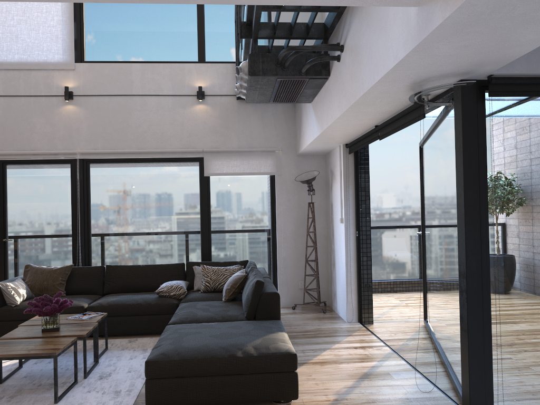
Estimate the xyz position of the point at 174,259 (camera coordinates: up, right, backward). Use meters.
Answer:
(-0.66, -1.28, -6.28)

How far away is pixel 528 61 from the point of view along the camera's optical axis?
2.72 m

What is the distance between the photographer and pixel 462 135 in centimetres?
282

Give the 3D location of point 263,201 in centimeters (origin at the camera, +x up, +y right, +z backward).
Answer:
(12, -8, -638)

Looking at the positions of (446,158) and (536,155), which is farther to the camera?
(446,158)

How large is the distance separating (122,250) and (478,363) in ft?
15.4

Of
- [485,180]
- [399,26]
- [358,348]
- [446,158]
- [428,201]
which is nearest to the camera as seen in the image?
[399,26]

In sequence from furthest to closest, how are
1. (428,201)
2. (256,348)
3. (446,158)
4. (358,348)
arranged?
(428,201), (358,348), (446,158), (256,348)

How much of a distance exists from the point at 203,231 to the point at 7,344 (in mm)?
3112

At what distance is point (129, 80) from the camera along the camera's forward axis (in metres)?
6.17

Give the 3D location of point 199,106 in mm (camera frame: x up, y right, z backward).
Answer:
(1380, -947, -6240)

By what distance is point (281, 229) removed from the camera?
631 cm

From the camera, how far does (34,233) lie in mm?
6134

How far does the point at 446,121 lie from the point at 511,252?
1.13 m

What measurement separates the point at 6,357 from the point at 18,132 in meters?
3.80

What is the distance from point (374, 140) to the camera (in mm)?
4403

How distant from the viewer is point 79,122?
20.1 feet

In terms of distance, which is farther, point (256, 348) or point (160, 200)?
point (160, 200)

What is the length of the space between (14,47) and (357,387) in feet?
19.2

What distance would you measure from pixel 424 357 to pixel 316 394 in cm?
137

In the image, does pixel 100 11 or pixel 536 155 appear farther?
pixel 100 11

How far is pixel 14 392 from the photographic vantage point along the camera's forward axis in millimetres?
3428

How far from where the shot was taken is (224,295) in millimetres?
4855
